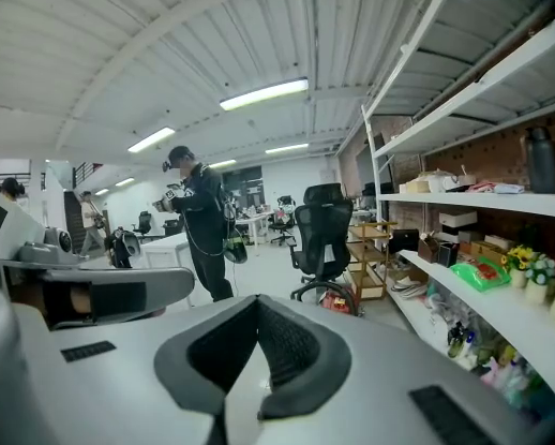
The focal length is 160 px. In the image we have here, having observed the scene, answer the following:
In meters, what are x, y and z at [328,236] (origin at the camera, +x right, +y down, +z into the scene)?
(0.441, 0.121, 1.393)

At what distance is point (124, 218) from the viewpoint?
413.2 centimetres

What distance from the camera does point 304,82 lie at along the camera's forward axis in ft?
5.261

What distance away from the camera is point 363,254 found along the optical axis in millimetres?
1400

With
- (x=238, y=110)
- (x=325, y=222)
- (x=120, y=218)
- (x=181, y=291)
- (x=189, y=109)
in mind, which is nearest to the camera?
(x=181, y=291)

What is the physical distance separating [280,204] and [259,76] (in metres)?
2.949

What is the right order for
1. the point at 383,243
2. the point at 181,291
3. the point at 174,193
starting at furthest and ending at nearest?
the point at 383,243 > the point at 174,193 > the point at 181,291

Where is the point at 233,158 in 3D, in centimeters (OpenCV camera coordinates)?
(-135.1, -199.7, 468.5)

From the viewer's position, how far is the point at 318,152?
4.837 meters

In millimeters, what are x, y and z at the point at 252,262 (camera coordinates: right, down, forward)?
(-461, 743, 2962)

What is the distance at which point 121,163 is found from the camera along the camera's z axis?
2.963 m

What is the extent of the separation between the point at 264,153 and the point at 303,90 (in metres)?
2.889

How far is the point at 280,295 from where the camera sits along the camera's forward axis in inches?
70.11

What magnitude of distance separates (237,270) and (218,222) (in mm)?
1565

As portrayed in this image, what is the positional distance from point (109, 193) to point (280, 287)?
21.579 ft

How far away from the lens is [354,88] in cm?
218.6

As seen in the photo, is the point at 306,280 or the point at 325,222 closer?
the point at 325,222

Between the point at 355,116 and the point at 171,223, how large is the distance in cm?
580.3

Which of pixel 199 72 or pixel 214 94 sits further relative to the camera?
pixel 214 94

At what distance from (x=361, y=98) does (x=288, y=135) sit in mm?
2366

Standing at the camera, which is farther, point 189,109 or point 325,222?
point 189,109

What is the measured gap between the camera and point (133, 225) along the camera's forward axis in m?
4.105

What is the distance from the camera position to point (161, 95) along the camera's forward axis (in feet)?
5.444
